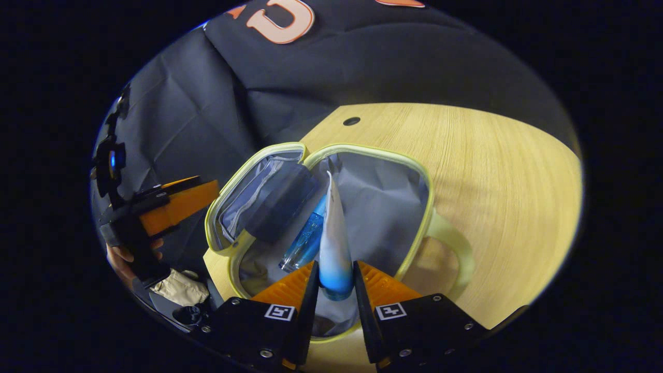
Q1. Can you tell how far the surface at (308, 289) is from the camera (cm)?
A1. Looks like 9.5 cm.

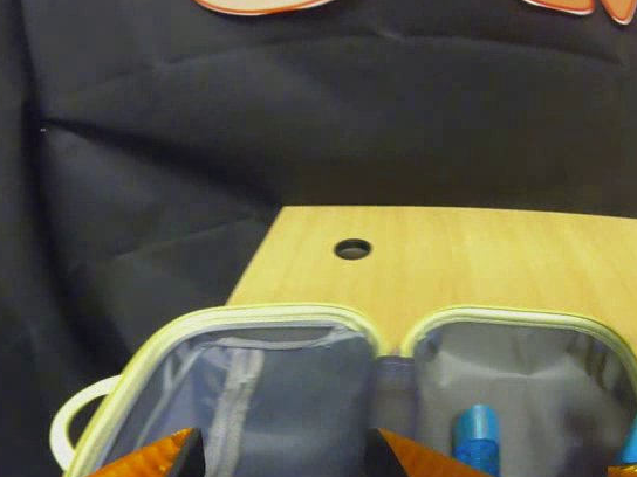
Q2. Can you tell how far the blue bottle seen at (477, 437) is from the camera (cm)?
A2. Looks like 23.6 cm.

